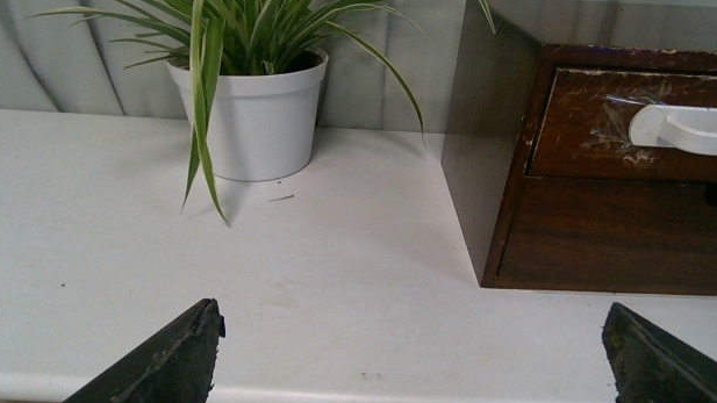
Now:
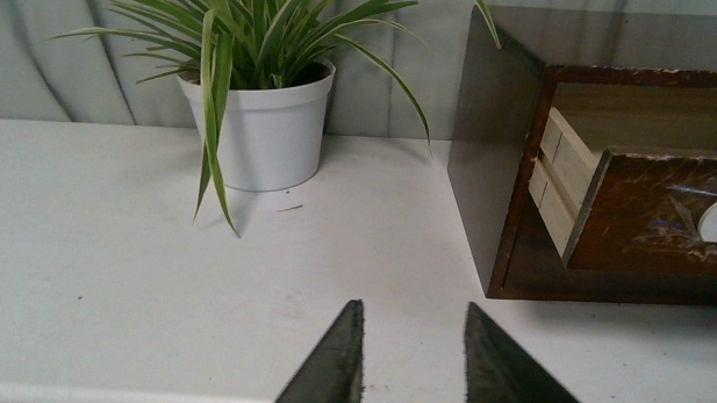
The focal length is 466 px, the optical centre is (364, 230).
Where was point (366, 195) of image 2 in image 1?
[359, 186]
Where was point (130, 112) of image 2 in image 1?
[119, 102]
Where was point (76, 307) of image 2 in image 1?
[58, 294]
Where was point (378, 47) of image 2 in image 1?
[371, 36]
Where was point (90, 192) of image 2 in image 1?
[76, 180]
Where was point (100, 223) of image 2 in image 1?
[86, 211]
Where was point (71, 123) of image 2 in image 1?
[58, 113]
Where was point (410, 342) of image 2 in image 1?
[403, 330]
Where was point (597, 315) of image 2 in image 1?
[592, 304]
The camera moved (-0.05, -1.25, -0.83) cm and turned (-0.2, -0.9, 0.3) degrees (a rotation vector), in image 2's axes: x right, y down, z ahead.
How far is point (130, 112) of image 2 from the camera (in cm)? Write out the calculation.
Match in image 1: (119, 102)
Lens distortion: small
With the camera's turn undone = (119, 102) rotated by (0.2, 0.9, -0.3) degrees = (127, 103)
Disparity in y = 103 − 112 = -9 px, too small to triangulate
Depth by eye ≈ 71.0 cm
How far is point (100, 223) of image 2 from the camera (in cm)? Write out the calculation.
Match in image 1: (86, 211)
Lens distortion: small
With the camera's turn undone = (86, 211) rotated by (0.2, 0.9, -0.3) degrees = (96, 211)
Disparity in y = 211 − 223 = -12 px
Pixels from centre = 211 − 230 = -19 px
Depth = (focal length × move down − pixels from centre × move ahead) ÷ disparity = (466 × (-1.25) − (-19) × (-0.83)) ÷ (-12) = (-582.5 − 15.77) ÷ (-12) = -598.27 ÷ (-12) = 49.9 cm
